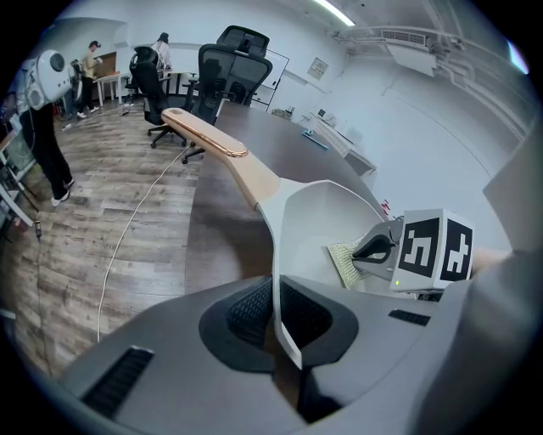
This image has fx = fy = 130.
### Please report the distance between the lens and the cloth @ (x=344, y=264). In millimetres, please.
About 216 millimetres.

### farther from camera: the point at (x=161, y=245) than the point at (x=243, y=245)? (yes/no)
Yes.

### From the camera's point of view, which is nearer: the point at (x=361, y=135) or the point at (x=355, y=242)?
the point at (x=355, y=242)

### How far back from the lens is the point at (x=297, y=102), in millimetres?
Estimated at 3346 millimetres.

